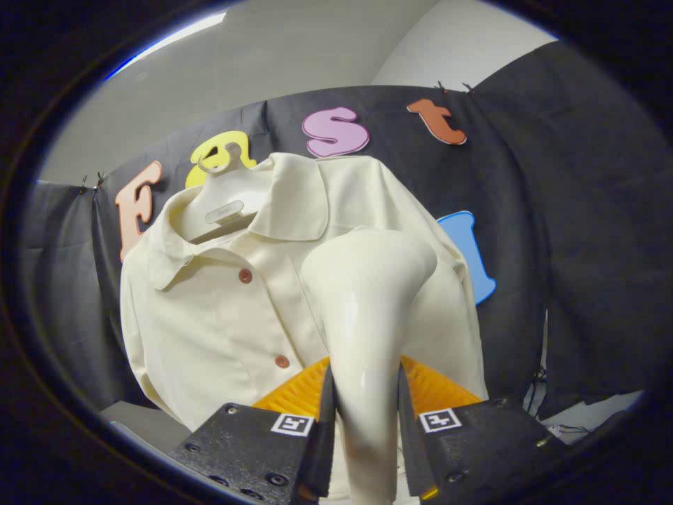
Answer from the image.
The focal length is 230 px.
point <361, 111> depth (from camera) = 69.4cm
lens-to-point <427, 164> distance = 66.0cm
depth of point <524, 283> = 50.7cm
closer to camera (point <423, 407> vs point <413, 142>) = point <423, 407>
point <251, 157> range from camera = 60.0cm
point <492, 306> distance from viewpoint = 53.2cm
